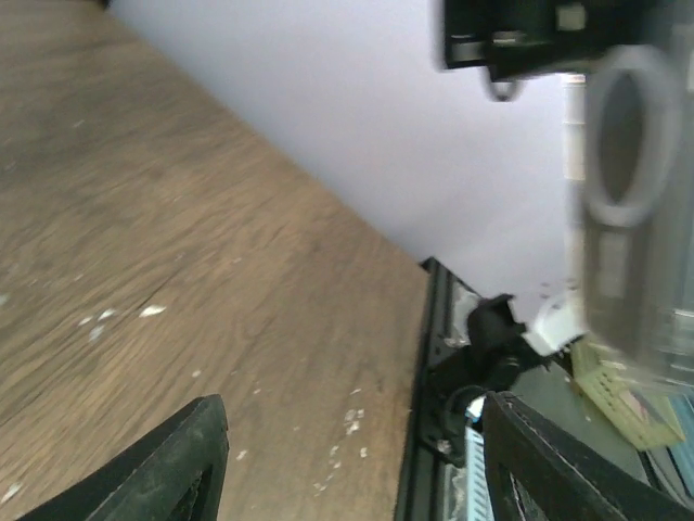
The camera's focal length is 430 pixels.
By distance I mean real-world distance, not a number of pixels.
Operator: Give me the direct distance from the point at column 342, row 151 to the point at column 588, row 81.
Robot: 62.8 cm
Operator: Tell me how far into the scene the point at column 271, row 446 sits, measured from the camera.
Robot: 36.5 cm
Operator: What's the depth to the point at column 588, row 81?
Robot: 14.4 cm
